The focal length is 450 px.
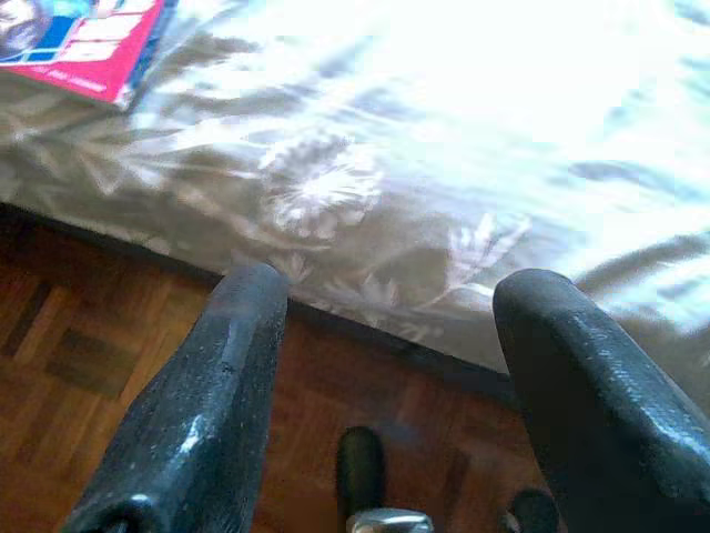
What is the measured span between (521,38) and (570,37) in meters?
0.039

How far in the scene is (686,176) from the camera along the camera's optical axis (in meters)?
0.317

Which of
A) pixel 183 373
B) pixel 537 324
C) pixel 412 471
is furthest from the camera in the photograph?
pixel 412 471

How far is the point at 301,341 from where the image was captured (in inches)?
28.01

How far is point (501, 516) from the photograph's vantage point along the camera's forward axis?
2.174ft

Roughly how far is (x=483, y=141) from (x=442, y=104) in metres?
0.041

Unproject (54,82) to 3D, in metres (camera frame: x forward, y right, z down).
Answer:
(0.312, -0.217, -0.130)

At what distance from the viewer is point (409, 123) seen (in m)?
0.321

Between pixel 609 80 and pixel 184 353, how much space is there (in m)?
0.376

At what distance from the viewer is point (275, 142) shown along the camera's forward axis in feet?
1.042

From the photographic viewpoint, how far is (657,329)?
299 millimetres

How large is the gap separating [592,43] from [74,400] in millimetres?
816

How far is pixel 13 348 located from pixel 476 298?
0.764m

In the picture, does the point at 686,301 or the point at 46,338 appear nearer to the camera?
the point at 686,301

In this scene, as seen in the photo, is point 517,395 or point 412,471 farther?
point 412,471

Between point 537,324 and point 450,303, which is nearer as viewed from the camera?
point 537,324

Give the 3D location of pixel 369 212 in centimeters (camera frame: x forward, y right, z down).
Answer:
(31.4, 0.7, -3.7)

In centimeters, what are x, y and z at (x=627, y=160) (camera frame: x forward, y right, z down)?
(31.9, 19.2, -7.6)

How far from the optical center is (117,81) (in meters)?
0.313

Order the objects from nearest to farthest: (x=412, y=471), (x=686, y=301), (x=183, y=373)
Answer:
1. (x=183, y=373)
2. (x=686, y=301)
3. (x=412, y=471)

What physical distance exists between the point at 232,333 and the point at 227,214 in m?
0.275

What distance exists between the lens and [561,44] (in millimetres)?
342

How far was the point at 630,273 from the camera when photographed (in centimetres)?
30.1
